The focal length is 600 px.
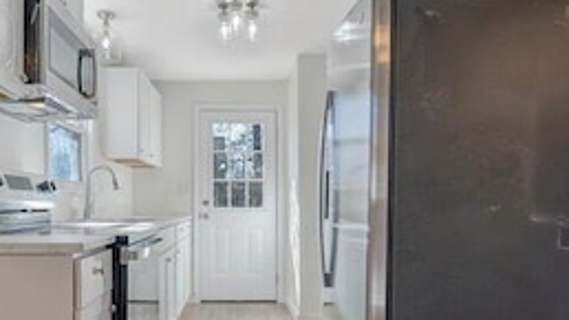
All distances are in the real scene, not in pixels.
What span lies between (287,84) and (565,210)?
4.18 m

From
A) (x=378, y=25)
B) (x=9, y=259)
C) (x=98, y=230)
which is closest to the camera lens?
(x=9, y=259)

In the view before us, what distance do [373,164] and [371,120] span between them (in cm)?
14

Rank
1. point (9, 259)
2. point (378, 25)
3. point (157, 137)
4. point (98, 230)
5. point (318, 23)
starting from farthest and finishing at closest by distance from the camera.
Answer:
point (157, 137)
point (318, 23)
point (98, 230)
point (378, 25)
point (9, 259)

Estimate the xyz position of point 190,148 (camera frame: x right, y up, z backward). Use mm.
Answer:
(-952, 96, -5920)

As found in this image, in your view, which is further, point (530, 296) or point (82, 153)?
point (82, 153)

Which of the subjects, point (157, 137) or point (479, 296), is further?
point (157, 137)

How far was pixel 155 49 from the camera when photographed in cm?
462

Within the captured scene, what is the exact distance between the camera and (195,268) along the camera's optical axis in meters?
5.80

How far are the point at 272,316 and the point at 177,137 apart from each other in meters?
2.01

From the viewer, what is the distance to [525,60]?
1.94 meters

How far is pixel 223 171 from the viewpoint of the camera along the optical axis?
5968mm

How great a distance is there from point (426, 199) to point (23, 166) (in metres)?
2.03

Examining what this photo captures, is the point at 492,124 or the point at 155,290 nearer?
the point at 492,124

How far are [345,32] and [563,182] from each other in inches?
35.0

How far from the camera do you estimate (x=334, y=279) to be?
227cm

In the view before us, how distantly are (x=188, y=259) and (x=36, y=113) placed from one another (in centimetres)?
293

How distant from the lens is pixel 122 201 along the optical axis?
17.8 feet

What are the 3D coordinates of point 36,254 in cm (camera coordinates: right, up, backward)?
(-71, -27, -163)

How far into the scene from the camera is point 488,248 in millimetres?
1900

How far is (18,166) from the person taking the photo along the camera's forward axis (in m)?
2.84

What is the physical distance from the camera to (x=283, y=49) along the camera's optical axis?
475cm

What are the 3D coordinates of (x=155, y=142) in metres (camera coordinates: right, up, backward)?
(-1.20, 0.15, -5.43)
